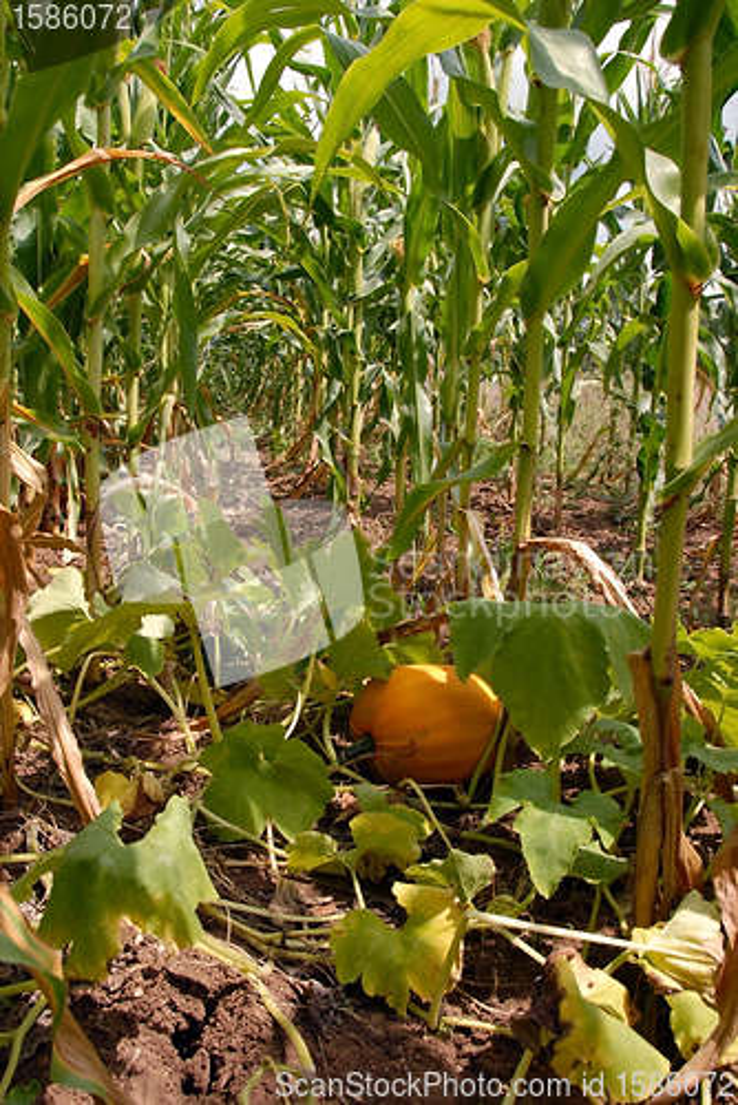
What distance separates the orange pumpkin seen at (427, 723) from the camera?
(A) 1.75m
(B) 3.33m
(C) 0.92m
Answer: A
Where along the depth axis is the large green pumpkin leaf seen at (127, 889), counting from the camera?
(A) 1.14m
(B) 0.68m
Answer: A
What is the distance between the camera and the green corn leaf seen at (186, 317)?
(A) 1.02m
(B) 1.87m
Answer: B
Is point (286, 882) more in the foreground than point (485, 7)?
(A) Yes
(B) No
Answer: B
